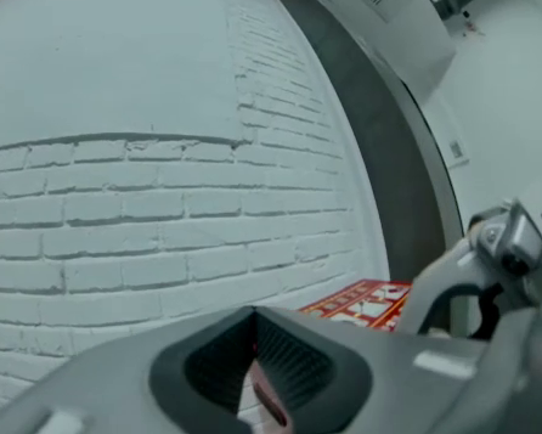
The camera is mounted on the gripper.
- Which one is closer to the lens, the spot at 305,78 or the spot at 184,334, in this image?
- The spot at 184,334.
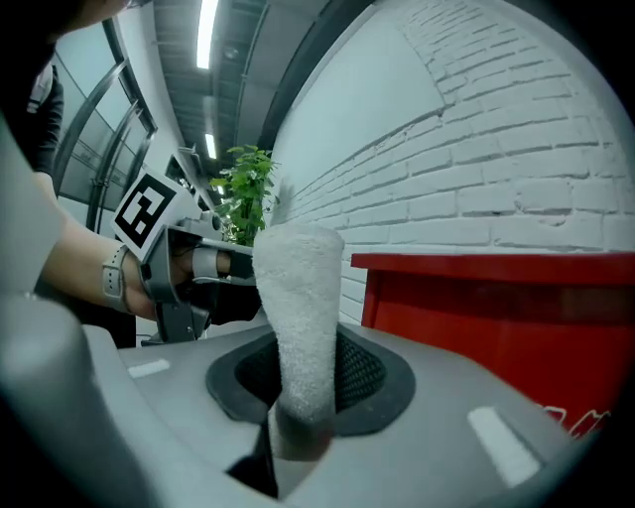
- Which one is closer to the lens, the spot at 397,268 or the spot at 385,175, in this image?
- The spot at 397,268.
